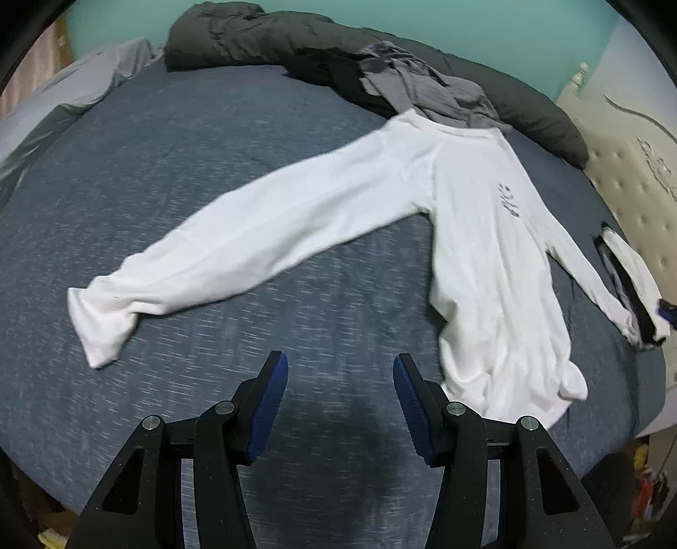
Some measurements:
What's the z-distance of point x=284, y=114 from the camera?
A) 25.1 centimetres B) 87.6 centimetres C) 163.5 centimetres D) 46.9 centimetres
D)
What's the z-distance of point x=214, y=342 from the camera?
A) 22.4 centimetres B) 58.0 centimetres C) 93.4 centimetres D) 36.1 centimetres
A)
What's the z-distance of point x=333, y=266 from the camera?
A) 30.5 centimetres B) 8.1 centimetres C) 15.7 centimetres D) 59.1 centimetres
A)
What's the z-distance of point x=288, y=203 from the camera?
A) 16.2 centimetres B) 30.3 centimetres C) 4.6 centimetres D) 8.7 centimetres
B)
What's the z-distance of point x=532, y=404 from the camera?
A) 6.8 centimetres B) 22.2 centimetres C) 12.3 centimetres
B)
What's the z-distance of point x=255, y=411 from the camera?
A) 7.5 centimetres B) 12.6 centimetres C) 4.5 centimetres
A)
